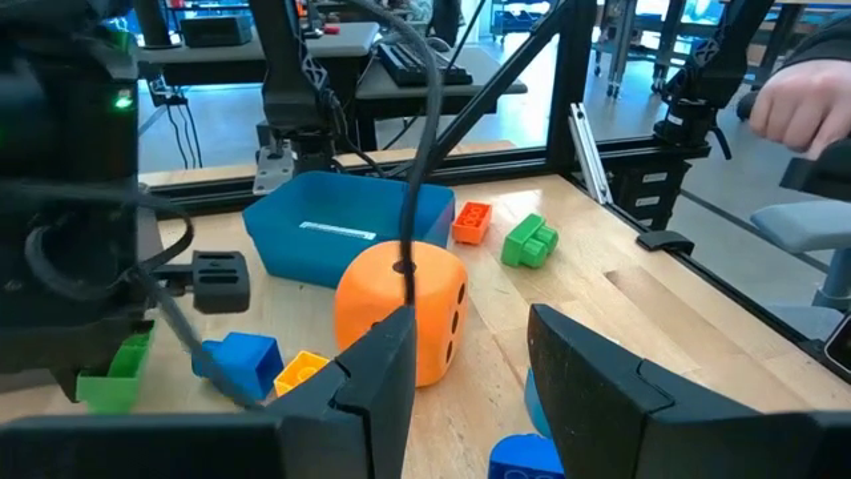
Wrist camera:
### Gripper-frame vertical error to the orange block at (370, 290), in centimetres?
down by 7

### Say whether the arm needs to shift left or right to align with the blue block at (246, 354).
left

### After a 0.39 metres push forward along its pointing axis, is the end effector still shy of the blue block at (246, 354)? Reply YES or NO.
NO

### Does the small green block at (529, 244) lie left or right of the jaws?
right

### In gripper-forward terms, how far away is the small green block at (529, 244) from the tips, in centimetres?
31

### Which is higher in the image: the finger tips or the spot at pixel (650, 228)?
the spot at pixel (650, 228)

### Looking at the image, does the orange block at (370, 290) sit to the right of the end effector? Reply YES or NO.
NO

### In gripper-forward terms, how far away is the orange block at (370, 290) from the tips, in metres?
0.16

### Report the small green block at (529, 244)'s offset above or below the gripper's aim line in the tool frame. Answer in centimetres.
down by 9

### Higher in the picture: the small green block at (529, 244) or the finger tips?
the small green block at (529, 244)

